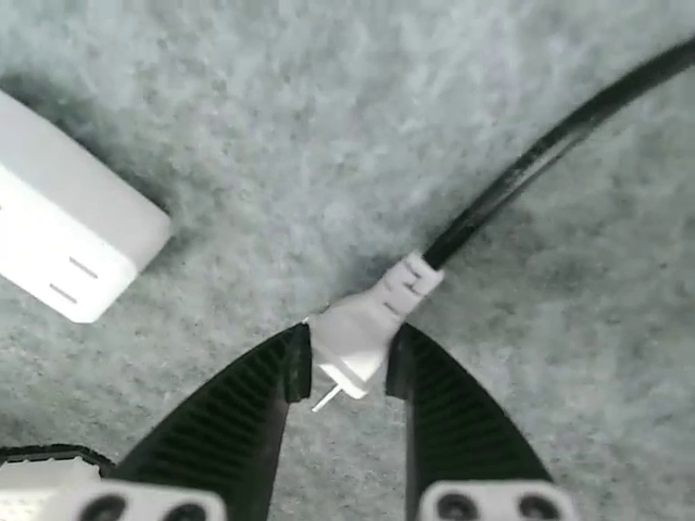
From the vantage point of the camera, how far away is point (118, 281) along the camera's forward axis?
108mm

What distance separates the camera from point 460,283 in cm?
11.3

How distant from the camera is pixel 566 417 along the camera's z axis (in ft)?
0.441

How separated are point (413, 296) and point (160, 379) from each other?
95 millimetres

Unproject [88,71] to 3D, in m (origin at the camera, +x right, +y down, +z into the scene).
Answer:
(-0.054, -0.038, 0.099)

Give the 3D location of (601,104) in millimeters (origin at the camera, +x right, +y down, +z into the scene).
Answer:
(42, -27, 85)

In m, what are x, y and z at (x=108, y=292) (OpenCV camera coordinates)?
(-0.056, 0.007, 0.110)

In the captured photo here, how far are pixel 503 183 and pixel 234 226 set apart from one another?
0.061 meters

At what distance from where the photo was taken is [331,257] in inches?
4.56

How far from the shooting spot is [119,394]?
0.169 metres

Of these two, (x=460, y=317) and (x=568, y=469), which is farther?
(x=568, y=469)

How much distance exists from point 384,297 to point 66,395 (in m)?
0.133

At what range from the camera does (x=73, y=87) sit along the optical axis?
101mm

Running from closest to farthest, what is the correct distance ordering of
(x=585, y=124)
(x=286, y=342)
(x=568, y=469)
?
(x=585, y=124) → (x=286, y=342) → (x=568, y=469)

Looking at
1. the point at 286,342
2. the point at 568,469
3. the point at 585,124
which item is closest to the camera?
the point at 585,124

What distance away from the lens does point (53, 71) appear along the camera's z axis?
10.0 centimetres

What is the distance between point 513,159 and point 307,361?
0.063m

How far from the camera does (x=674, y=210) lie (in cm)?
9.4

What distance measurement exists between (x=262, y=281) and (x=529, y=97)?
0.246 feet

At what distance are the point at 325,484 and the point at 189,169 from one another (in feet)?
0.419

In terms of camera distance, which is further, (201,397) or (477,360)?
(477,360)

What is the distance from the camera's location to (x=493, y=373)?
0.130 metres
